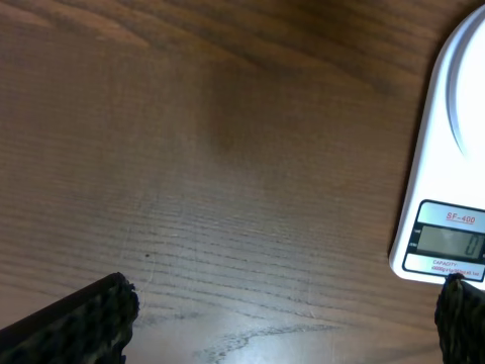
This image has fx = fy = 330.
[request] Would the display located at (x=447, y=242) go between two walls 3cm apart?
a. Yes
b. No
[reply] a
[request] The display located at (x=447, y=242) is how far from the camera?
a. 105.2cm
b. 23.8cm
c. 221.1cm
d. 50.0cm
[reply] b
